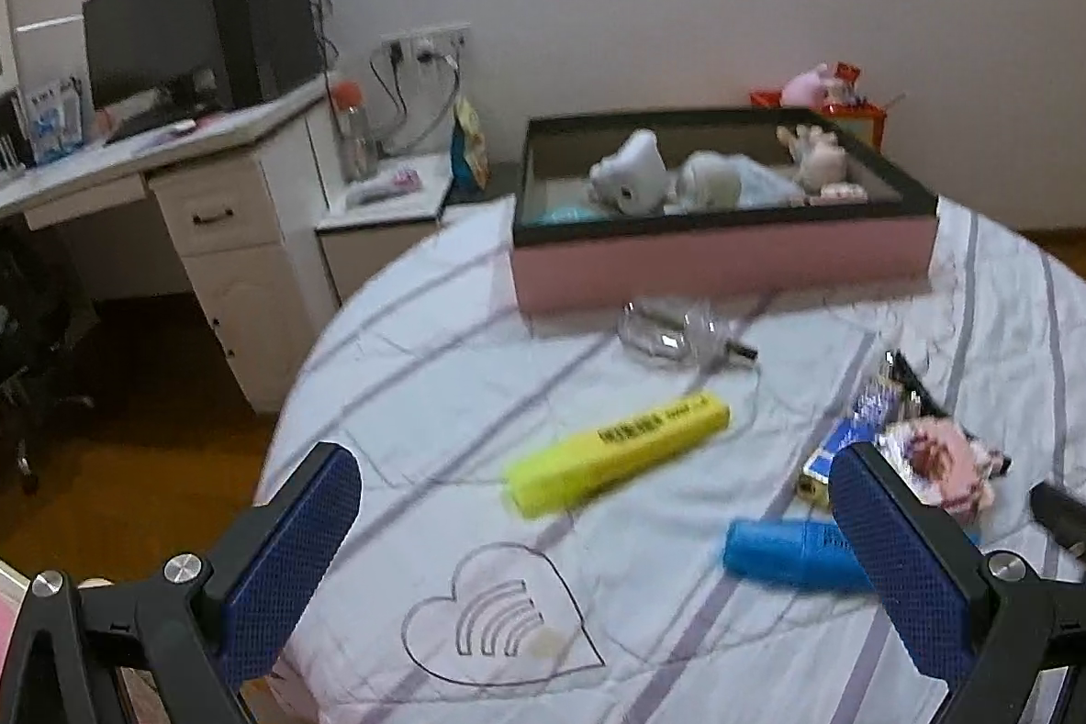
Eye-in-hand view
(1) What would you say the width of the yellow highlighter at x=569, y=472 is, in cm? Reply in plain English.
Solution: Side to side, the width of the yellow highlighter at x=569, y=472 is about 2.4 centimeters.
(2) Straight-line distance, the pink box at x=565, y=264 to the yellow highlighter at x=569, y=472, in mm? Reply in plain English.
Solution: The actual distance between the pink box at x=565, y=264 and the yellow highlighter at x=569, y=472 is close to 135 millimeters.
